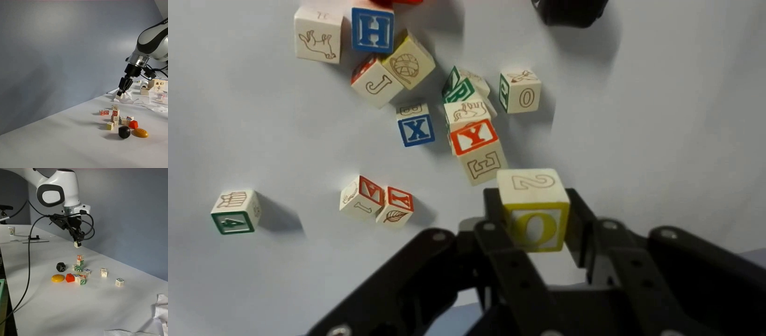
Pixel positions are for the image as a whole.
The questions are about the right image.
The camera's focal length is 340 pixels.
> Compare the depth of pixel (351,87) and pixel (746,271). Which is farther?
pixel (351,87)
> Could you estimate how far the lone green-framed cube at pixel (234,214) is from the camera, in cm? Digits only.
32.0
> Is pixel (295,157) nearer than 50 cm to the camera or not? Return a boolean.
true
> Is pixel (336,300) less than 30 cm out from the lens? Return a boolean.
false
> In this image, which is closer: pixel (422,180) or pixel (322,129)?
pixel (322,129)
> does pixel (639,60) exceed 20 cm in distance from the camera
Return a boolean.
true
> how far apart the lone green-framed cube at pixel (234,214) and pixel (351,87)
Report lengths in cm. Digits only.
16.4
